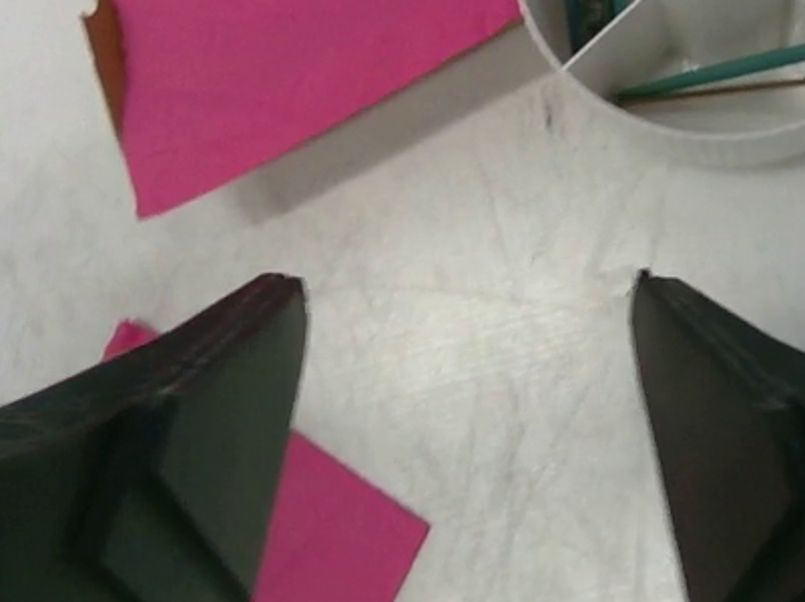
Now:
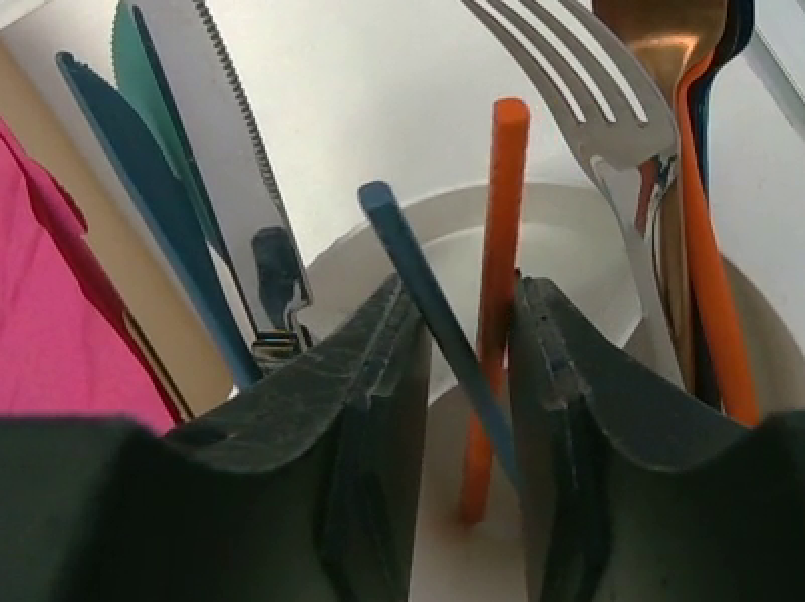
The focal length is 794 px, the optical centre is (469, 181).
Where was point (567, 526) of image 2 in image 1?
on the gripper
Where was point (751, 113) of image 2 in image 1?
out of view
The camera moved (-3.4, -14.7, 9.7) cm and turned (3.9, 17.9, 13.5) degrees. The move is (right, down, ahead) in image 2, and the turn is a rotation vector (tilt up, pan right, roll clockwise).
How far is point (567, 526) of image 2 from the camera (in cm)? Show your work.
In image 1: it moves with the camera, so can't triangulate
Estimated depth ~ 7.3 cm
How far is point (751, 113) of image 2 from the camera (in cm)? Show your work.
In image 1: out of view, so can't triangulate
Estimated depth ~ 29.7 cm
